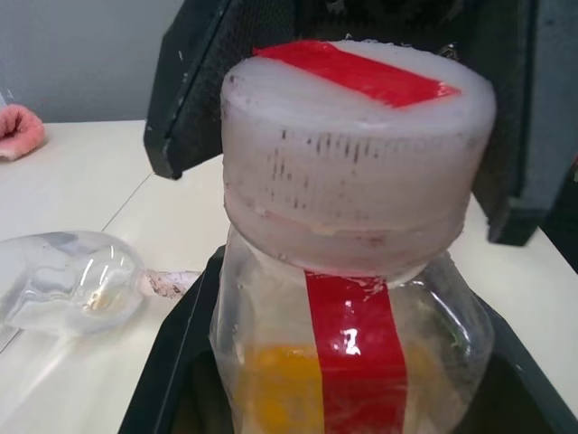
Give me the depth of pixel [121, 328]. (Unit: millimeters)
247 mm.
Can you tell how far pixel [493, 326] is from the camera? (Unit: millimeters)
Estimated at 63 mm.
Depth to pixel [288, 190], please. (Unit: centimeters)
I'd estimate 5.3 cm.
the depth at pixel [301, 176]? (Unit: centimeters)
Somewhere near 5.2 cm.
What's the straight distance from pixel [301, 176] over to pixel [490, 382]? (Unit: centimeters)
The distance is about 4.8 cm.
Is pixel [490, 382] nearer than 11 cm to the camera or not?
yep
